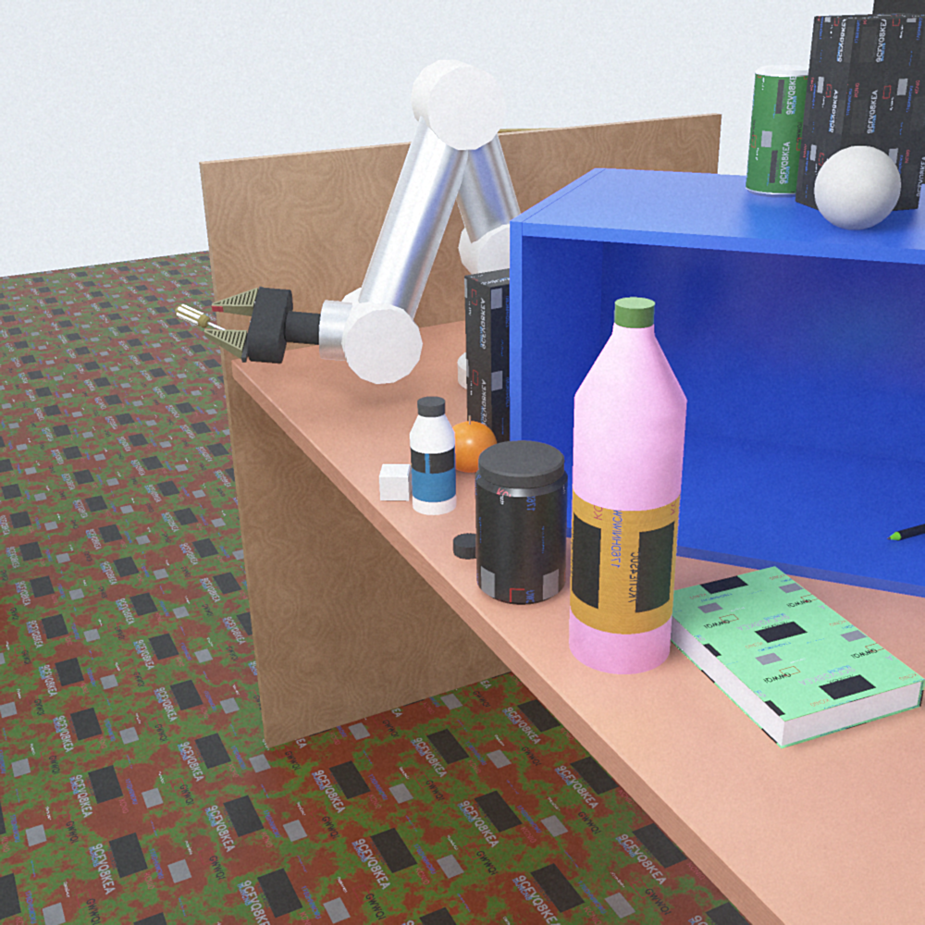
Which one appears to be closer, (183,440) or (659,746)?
(659,746)

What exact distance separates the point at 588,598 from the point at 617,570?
4.2 centimetres

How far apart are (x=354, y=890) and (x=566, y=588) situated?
856 mm

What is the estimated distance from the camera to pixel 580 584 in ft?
3.068

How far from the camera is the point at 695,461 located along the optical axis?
4.292 ft

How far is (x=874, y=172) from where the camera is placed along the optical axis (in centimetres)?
95.1

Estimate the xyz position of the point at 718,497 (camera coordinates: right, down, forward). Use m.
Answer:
(0.279, 0.038, 1.221)

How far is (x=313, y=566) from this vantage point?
1909mm

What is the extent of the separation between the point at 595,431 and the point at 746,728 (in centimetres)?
26.2

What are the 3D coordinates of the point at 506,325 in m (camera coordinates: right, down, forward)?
(0.052, -0.162, 1.322)

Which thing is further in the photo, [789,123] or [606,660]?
[789,123]

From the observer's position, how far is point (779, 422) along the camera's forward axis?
1340mm

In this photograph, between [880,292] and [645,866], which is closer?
[880,292]

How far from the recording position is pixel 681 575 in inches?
43.05

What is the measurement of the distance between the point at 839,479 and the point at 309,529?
927mm

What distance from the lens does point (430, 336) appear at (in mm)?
1794

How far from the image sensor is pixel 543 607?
1046 millimetres

